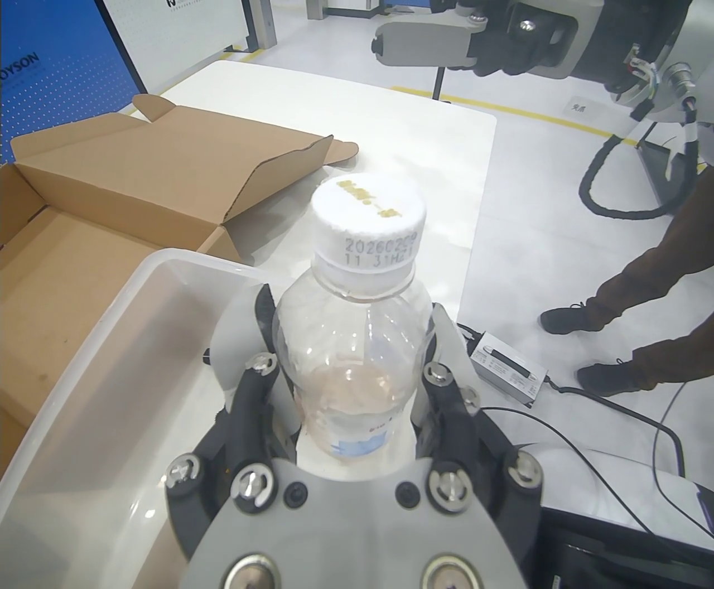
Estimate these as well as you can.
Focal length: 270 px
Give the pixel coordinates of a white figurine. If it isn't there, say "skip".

skip

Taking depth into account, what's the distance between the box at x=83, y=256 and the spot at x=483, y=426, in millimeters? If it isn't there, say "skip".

Approximately 404 millimeters.

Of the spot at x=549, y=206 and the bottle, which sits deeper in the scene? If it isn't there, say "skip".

Probably the spot at x=549, y=206.

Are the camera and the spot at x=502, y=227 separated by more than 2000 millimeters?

no

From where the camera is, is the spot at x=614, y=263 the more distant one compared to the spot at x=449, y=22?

yes

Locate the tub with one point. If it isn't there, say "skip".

x=112, y=312

